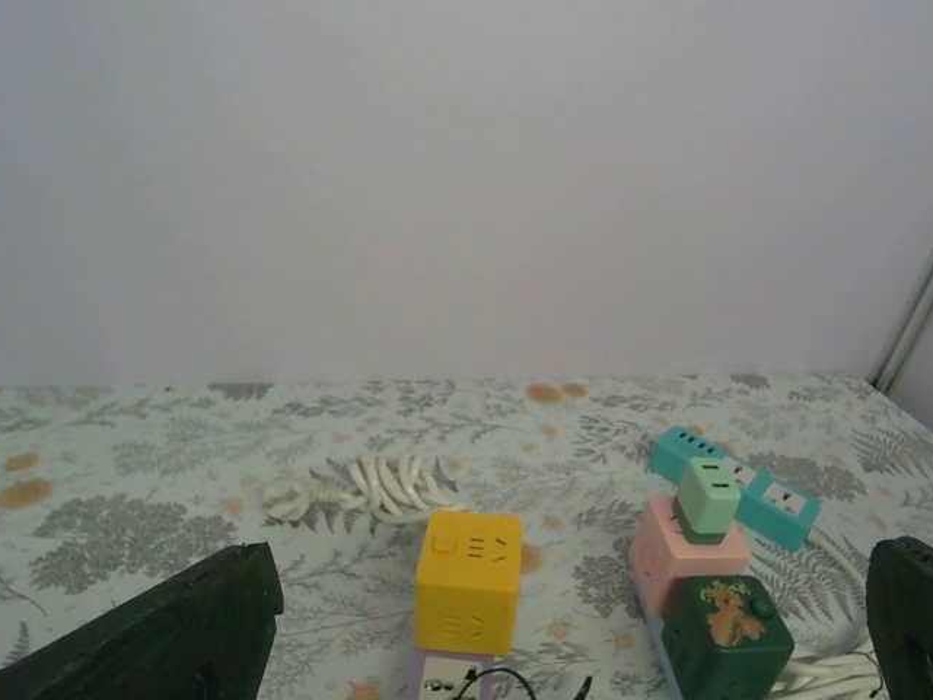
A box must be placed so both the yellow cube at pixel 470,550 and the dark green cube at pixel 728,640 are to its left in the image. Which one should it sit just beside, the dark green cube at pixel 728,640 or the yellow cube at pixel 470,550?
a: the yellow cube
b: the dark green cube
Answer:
b
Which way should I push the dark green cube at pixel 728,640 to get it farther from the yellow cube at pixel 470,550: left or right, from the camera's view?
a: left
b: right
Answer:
b
